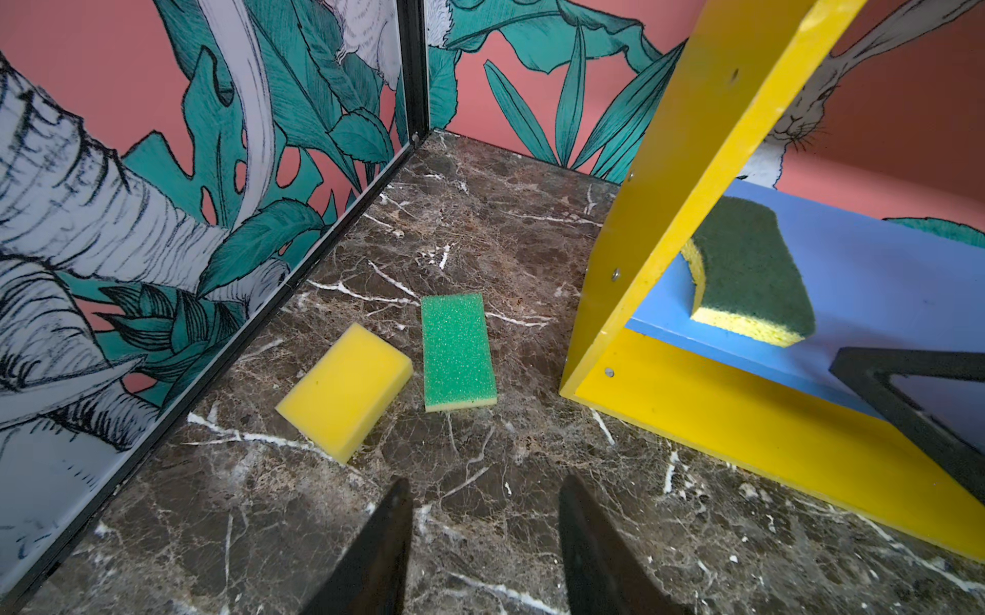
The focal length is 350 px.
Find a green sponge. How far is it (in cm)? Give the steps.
Pixel: (459, 381)
Edge pixels: (455, 295), (461, 408)
Size in the image = √((461 − 455)² + (408 − 295)²) = 113 px
Real size ≈ 11.5 cm
Distance = focal length × real size ÷ size in the image = 350 × 11.5 ÷ 113 = 35.6 cm
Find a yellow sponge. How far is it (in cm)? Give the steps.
Pixel: (343, 393)
Edge pixels: (315, 366), (380, 415)
Size in the image = √((380 − 315)² + (415 − 366)²) = 81 px
Real size ≈ 7.3 cm
Distance = focal length × real size ÷ size in the image = 350 × 7.3 ÷ 81 = 31.5 cm
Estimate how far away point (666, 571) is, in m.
0.28
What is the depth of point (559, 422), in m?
0.34
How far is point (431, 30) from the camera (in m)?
0.53
